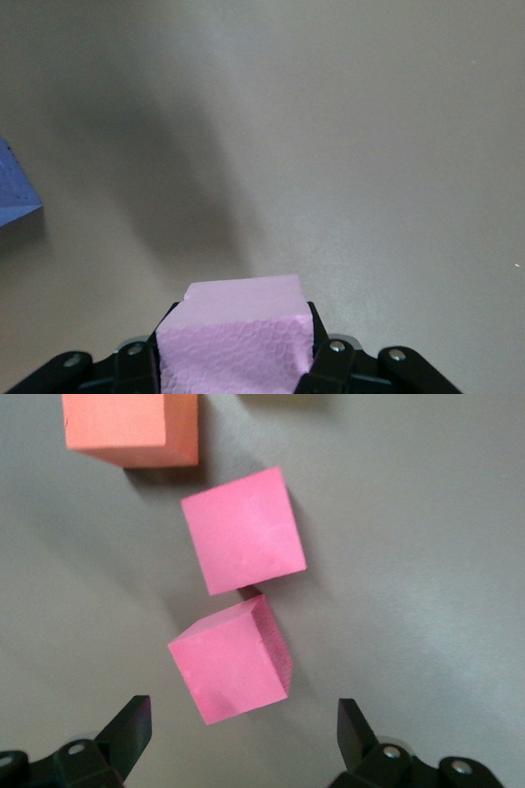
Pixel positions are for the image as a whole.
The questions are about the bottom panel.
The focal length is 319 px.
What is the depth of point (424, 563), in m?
0.231
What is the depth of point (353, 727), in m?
0.124
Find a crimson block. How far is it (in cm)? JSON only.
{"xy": [230, 669], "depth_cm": 20.2}
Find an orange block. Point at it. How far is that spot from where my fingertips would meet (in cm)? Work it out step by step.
Where the fingertips would meet: at (245, 714), depth ≈ 16.4 cm
Orange block: at (130, 426), depth ≈ 18.1 cm
Forward = object depth - fingertip depth = 18.1 - 16.4 = 1.7 cm
Right of the fingertips ≈ -6.7 cm
Down from the fingertips ≈ -15.9 cm
Total distance = sqrt(forward^2 + right^2 + down^2) = sqrt(1.7^2 + (-6.7)^2 + (-15.9)^2) = 17.3 cm
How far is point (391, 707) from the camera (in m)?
0.255
